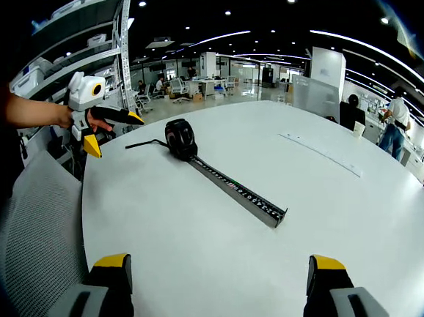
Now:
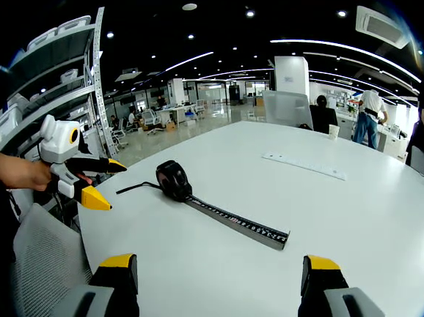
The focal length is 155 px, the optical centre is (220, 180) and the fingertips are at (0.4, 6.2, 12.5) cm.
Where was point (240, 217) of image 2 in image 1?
[238, 184]
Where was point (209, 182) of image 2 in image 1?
[220, 149]
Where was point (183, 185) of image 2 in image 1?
[188, 144]
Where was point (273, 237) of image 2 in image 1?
[268, 211]
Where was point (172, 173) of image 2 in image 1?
[179, 130]
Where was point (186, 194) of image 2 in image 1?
[191, 154]
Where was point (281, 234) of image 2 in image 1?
[278, 210]
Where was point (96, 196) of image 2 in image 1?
[92, 144]
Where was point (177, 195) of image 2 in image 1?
[180, 152]
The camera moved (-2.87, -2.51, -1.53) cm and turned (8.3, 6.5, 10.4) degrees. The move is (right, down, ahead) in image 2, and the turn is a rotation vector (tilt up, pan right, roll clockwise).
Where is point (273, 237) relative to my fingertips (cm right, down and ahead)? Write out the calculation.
Same point in image 1: (268, 211)
Lens distortion: too large to triangulate
Estimated depth: about 22.4 cm
Right of the camera: about 8.3 cm
Down from the camera: about 9.1 cm
From the fingertips = (right, down, depth) - fingertips = (8.3, 9.1, 22.4) - (0.4, 6.2, 12.5) = (7.9, 2.9, 9.9) cm
Between the fingers? no
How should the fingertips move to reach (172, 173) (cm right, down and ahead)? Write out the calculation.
Same point in image 1: (179, 130)
Lens distortion: too large to triangulate
Estimated depth: about 32.9 cm
Right of the camera: about -10.5 cm
Down from the camera: about -1.4 cm
From the fingertips = (right, down, depth) - fingertips = (-10.5, -1.4, 32.9) - (0.4, 6.2, 12.5) = (-10.9, -7.6, 20.4) cm
Between the fingers? no
